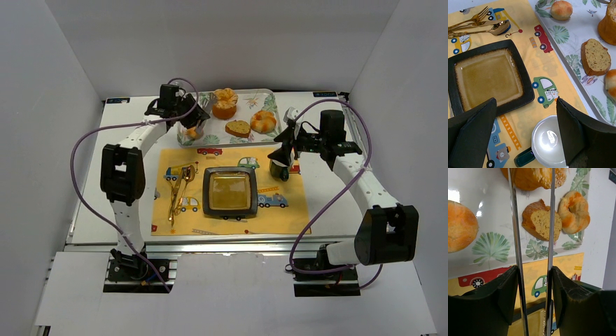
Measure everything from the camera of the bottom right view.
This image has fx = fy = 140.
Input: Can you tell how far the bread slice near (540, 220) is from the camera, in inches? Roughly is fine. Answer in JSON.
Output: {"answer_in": 11}
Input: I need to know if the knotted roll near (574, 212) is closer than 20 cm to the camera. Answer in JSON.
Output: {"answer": false}
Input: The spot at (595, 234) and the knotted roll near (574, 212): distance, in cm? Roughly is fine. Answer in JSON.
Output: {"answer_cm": 22}
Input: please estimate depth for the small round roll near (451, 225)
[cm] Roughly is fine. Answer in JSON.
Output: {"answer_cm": 17}
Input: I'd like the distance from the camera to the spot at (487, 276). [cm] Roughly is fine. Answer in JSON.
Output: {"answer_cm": 26}
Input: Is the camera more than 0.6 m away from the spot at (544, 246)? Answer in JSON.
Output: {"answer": false}
